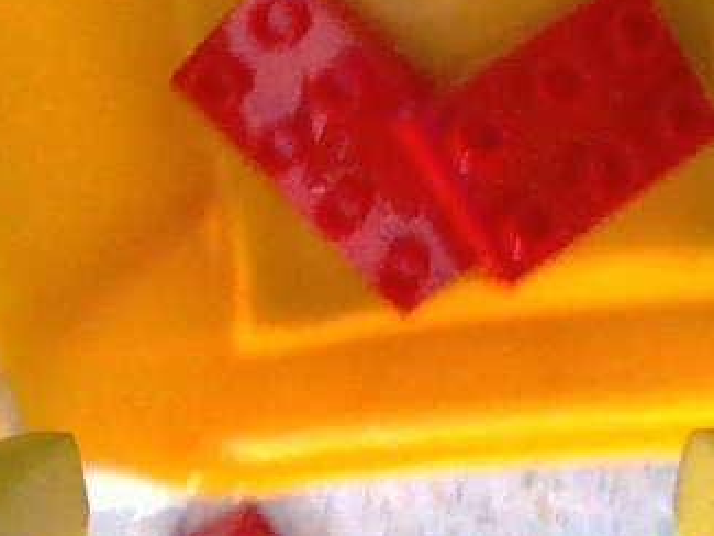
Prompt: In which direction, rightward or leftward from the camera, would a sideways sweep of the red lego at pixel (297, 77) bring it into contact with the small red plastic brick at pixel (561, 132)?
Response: Rightward.

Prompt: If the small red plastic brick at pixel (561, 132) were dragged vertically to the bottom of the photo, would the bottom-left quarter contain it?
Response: No.

